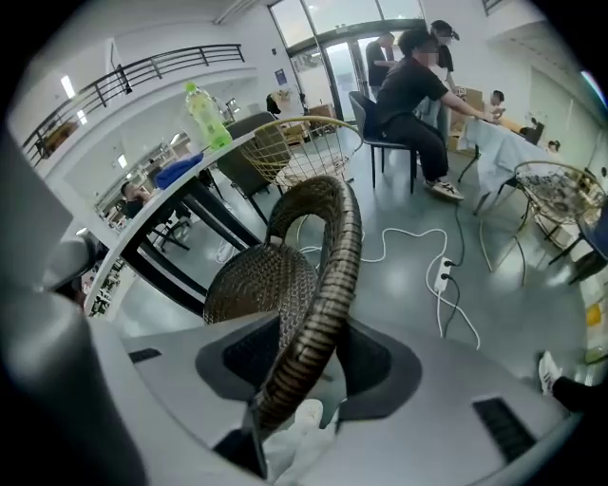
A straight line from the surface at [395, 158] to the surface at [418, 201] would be 0.91 m long.
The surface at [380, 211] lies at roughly 1.00 m from the camera.
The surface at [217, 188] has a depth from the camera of 2.15 m.
